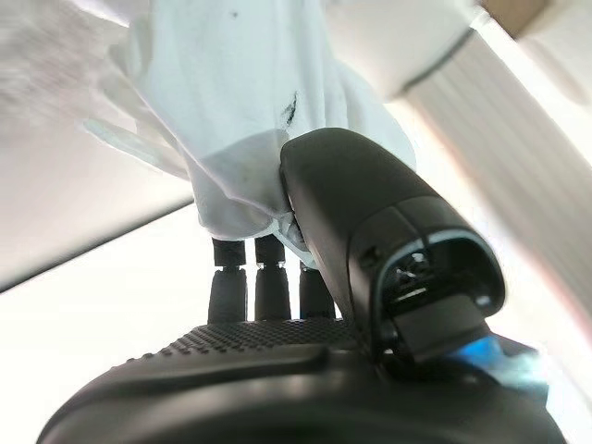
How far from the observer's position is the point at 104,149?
1316mm

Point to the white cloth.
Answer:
(232,111)
